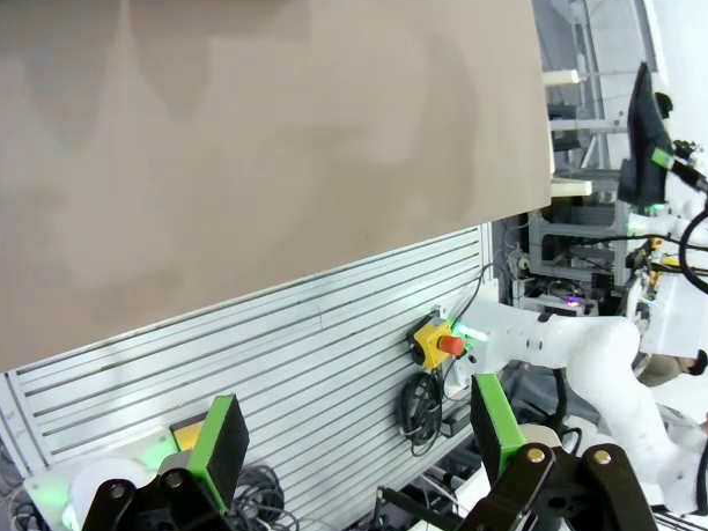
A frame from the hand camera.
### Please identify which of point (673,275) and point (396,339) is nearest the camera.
Point (396,339).

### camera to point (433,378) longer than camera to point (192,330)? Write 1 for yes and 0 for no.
1

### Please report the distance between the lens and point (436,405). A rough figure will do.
Approx. 35 in.

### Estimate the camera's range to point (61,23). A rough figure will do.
Approx. 11 in.

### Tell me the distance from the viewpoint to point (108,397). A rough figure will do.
Approx. 19 in.

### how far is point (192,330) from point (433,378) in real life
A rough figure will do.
Approx. 21 in.

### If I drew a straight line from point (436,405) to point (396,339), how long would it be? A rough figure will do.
Approx. 8 in.

